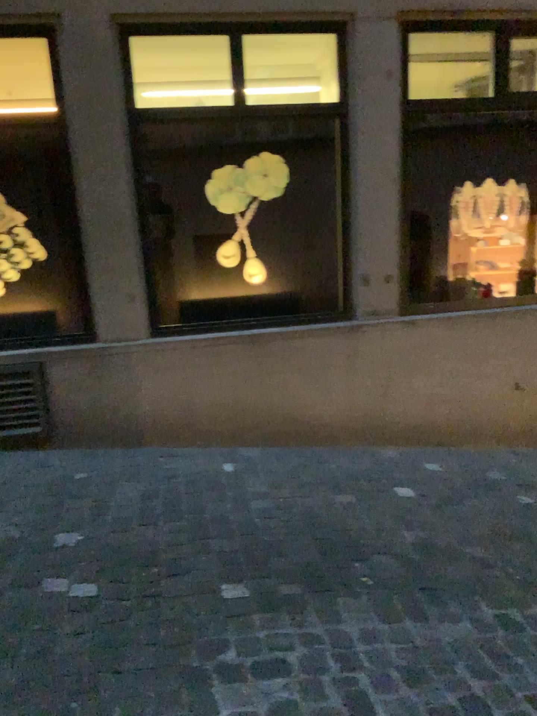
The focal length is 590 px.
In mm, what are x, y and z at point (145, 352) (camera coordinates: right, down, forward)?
(-692, 13, 3355)

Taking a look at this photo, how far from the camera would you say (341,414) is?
143 inches

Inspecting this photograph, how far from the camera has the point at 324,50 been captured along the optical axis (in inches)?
141

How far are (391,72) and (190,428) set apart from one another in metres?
2.31

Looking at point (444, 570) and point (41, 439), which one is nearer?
point (444, 570)

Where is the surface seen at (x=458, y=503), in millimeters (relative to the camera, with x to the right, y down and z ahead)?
(985, 789, 3043)

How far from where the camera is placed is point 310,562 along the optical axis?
2441 mm

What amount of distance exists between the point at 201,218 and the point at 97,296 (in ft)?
2.38

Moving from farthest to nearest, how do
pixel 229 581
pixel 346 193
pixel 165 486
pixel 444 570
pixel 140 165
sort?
pixel 346 193 → pixel 140 165 → pixel 165 486 → pixel 444 570 → pixel 229 581

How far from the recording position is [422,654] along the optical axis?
197cm

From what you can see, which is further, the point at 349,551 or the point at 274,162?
the point at 274,162

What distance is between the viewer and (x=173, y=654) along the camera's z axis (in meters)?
1.90

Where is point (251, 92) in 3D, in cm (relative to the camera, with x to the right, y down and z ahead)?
(-11, -176, 404)

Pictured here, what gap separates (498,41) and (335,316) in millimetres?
1783

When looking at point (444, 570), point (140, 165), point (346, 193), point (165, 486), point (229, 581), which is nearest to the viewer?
point (229, 581)

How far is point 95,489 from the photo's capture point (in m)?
2.90

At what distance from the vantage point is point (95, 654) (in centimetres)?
187

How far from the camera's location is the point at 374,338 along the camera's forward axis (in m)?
3.56

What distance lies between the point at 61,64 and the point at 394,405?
2.65 meters

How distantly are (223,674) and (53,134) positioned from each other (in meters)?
2.64

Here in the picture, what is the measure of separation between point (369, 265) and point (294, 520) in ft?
5.15

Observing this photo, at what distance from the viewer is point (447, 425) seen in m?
3.77
